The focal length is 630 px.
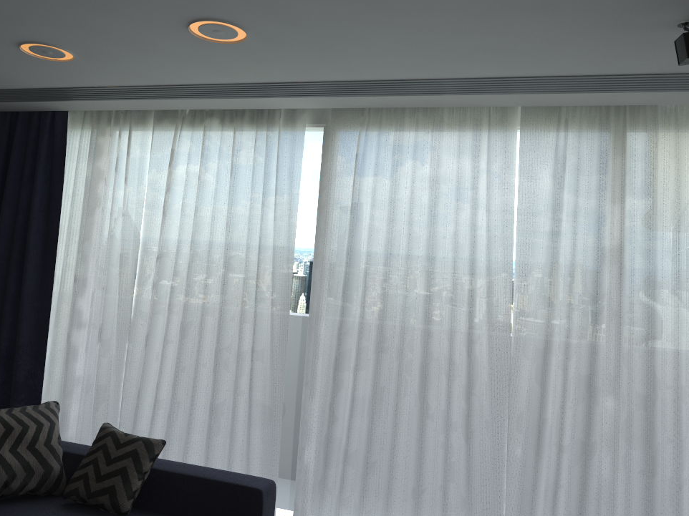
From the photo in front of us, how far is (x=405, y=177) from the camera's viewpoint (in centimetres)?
369

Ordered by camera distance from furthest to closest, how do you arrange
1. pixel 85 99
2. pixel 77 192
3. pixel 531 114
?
pixel 77 192 > pixel 85 99 > pixel 531 114

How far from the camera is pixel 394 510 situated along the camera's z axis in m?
3.59

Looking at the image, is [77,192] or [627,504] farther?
[77,192]

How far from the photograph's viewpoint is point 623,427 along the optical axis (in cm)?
329

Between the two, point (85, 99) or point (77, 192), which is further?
point (77, 192)

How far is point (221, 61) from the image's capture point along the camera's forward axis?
3025 millimetres

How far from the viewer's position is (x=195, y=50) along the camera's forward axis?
2.90 metres

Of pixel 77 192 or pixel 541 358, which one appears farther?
pixel 77 192

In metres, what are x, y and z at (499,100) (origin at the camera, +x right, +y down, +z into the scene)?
(0.84, -0.85, 3.36)

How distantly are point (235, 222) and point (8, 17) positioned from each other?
176cm

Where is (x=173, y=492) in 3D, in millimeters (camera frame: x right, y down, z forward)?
(-863, 1175, 3306)

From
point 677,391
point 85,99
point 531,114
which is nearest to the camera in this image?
point 677,391

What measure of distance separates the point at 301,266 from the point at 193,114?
4.19ft

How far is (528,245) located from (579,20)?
1.42m

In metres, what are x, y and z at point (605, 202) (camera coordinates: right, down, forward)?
(1.37, -0.29, 3.32)

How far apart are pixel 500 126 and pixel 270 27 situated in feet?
5.08

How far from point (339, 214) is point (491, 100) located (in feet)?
3.58

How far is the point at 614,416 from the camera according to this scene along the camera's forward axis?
3287mm

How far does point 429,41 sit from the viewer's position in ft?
8.48

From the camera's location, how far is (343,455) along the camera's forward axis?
3.68 metres

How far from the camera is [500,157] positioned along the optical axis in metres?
3.52

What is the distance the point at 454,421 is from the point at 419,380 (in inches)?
11.1
